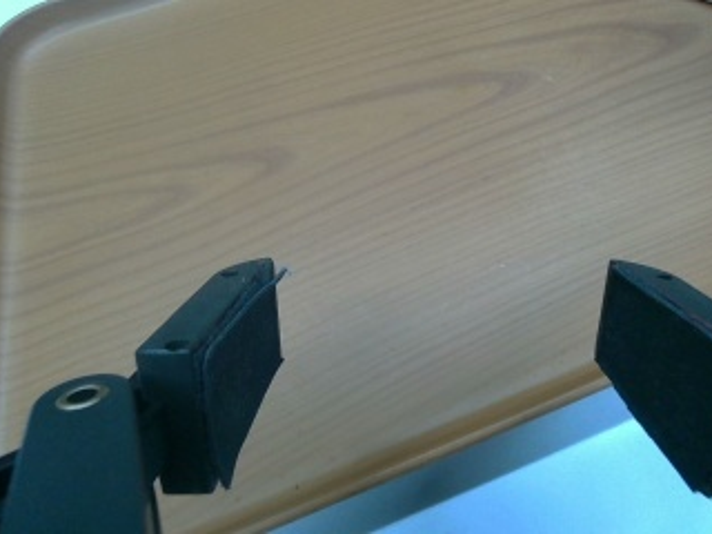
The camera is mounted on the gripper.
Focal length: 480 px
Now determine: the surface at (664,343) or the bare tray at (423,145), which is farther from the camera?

the bare tray at (423,145)

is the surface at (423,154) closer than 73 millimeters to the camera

nope

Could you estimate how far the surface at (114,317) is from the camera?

approx. 16.4 centimeters

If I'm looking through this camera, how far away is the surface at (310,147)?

approx. 18.8 centimeters

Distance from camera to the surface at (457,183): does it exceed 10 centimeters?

yep

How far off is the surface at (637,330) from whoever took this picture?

approx. 8.3 centimeters

